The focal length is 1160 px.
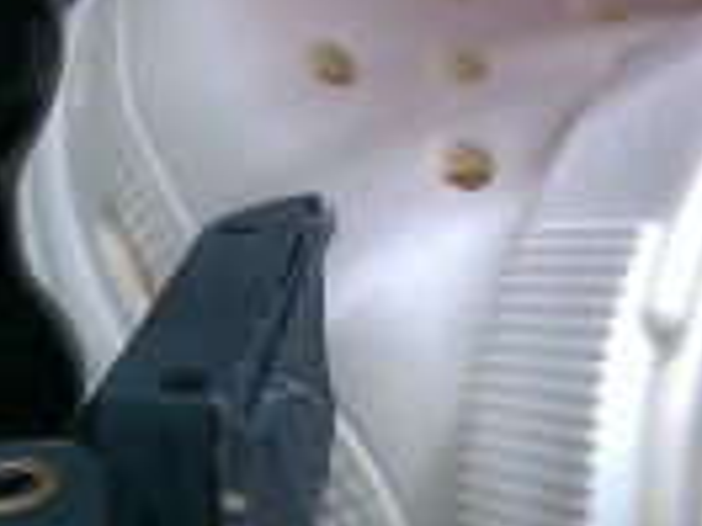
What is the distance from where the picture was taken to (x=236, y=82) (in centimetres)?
15.1

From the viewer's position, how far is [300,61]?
0.151 metres

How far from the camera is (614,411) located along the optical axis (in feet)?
0.307

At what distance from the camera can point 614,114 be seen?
112 mm

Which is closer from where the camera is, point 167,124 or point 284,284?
point 284,284

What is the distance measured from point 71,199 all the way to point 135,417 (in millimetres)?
95

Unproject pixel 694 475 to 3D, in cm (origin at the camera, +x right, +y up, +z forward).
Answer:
(2.9, -1.8, 9.4)

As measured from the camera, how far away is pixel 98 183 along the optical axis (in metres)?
0.162

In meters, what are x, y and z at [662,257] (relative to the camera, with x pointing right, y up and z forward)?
(0.026, 0.000, 0.095)

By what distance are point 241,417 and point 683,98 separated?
0.176ft

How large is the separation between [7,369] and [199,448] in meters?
0.013

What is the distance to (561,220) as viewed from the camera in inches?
4.20

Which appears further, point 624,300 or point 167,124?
point 167,124

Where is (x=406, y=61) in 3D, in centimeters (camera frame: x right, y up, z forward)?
(0.8, 2.6, 15.1)

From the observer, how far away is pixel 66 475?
0.231ft

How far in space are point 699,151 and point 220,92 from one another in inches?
2.83

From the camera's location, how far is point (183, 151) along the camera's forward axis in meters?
0.152

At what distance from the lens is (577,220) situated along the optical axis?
105 millimetres

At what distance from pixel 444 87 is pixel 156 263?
42 mm
